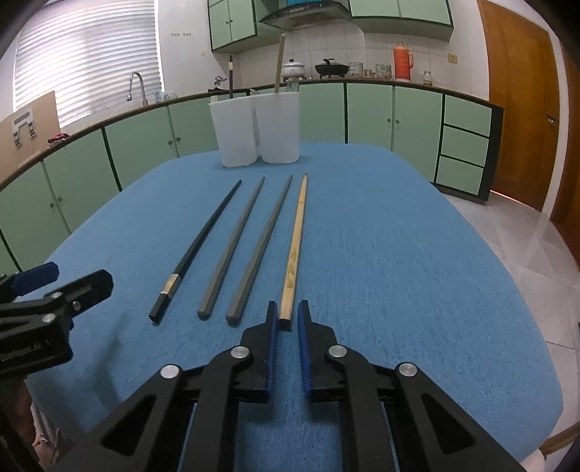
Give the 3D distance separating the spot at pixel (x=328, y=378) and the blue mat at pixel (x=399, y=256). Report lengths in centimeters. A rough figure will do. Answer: 13 cm
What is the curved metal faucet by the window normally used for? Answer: It is used to run water into a sink for washing or filling things.
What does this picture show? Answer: A black gripper reaches over a rounded blue surface where several long, thin sticks lie side by side near a white two-part container, with green kitchen cabinets in the background.
